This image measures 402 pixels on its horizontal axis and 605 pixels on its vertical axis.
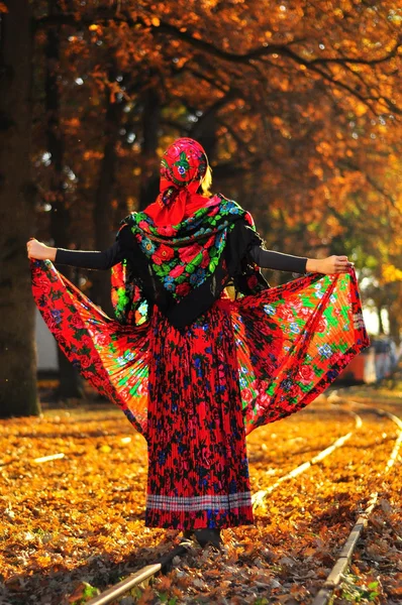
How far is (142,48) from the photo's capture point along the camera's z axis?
20078 mm

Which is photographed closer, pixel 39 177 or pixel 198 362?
pixel 198 362

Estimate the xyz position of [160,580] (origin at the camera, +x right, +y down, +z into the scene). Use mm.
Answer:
(-214, 1457, 5613)

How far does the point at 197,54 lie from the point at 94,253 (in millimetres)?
16254

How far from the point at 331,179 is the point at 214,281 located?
2252 centimetres

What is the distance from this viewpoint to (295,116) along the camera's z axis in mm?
24984

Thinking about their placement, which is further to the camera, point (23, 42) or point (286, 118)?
point (286, 118)

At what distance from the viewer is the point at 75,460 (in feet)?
41.3

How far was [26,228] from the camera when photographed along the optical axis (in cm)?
1638

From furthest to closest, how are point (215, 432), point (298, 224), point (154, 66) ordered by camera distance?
point (298, 224) > point (154, 66) > point (215, 432)

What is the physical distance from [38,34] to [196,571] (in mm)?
15811

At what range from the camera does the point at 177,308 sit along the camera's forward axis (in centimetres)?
649

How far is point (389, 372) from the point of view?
66.4 m

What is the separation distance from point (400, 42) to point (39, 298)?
10.8 meters

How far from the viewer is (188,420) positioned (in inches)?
257

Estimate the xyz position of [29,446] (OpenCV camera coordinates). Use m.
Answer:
(-2.13, 1.79, 13.35)

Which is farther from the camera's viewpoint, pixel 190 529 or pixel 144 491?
pixel 144 491

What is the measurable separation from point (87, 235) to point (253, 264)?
77.3ft

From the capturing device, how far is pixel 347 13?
1684 cm

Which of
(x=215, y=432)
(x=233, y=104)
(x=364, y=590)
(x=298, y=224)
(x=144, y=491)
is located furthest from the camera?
(x=298, y=224)

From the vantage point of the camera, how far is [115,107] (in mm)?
24531

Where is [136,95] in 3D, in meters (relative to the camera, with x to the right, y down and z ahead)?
(-1.52, -4.91, 25.34)

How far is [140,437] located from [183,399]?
10.1 m
